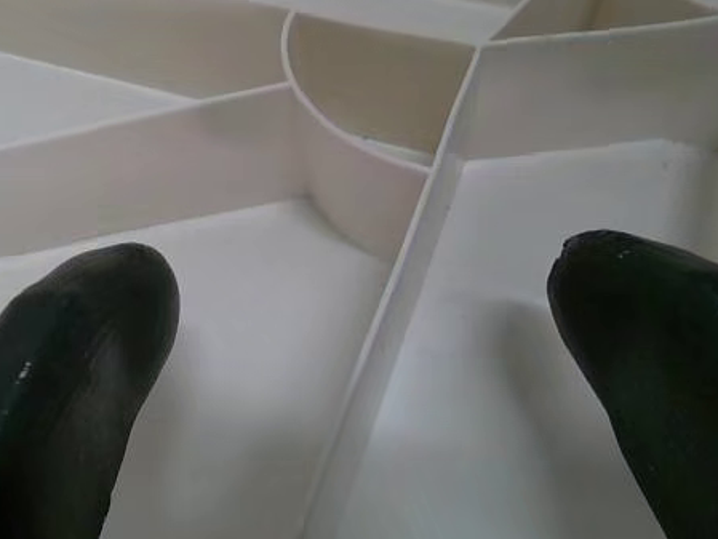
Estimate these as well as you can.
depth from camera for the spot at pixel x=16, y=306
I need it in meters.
Roughly 0.069 meters from the viewpoint.
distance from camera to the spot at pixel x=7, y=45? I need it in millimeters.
That's 189 millimeters.
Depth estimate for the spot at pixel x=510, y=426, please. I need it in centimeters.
Close to 11.1 centimeters.
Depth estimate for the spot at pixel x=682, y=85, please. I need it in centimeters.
Around 13.2 centimeters.
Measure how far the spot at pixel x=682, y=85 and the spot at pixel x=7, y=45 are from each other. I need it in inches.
7.3 inches or so.
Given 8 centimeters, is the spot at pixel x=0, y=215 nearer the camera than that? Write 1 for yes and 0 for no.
0
